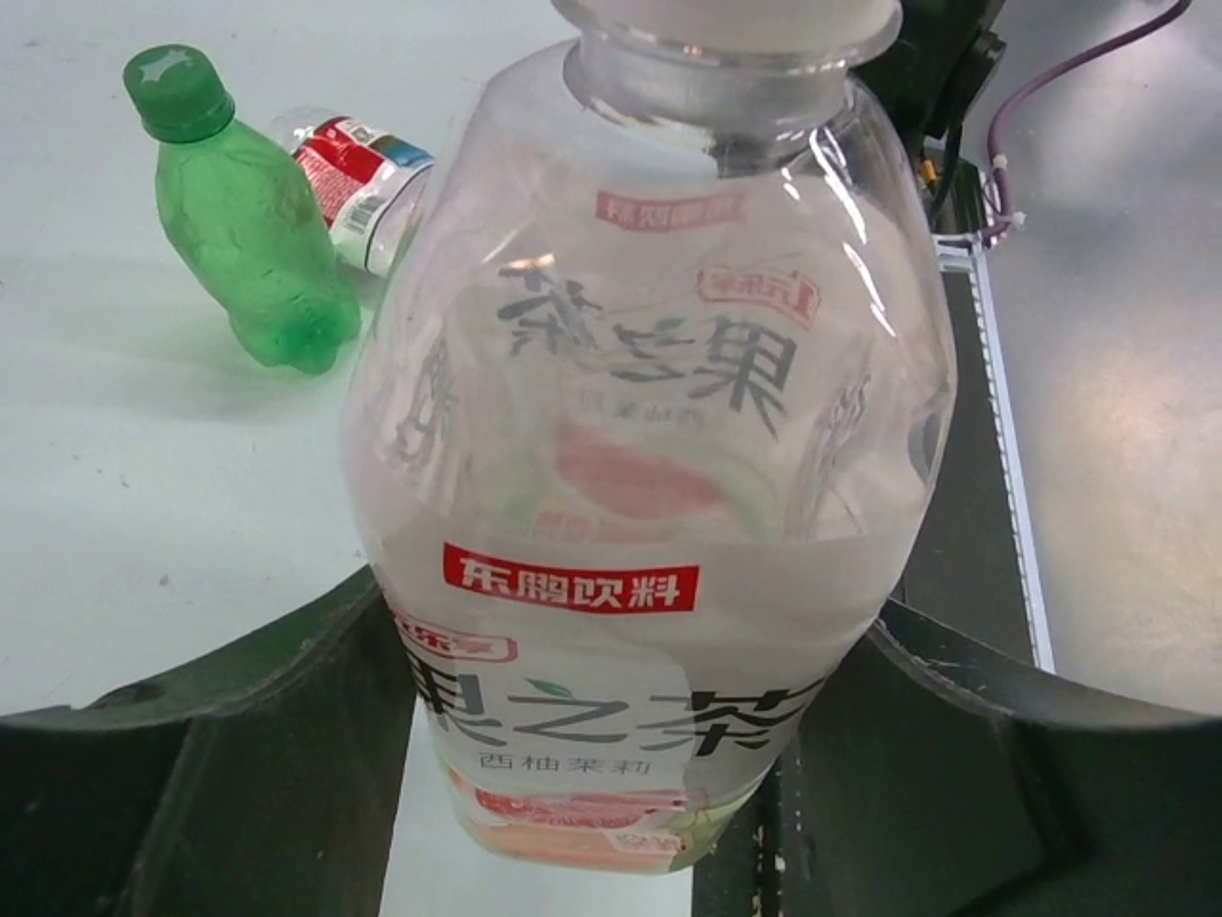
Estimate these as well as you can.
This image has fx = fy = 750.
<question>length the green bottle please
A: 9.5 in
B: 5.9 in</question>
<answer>B: 5.9 in</answer>
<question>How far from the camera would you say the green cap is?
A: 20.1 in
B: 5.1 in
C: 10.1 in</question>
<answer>C: 10.1 in</answer>
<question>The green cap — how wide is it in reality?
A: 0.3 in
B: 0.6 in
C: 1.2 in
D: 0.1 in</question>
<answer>C: 1.2 in</answer>
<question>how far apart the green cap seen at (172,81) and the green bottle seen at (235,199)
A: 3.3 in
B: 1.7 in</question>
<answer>B: 1.7 in</answer>
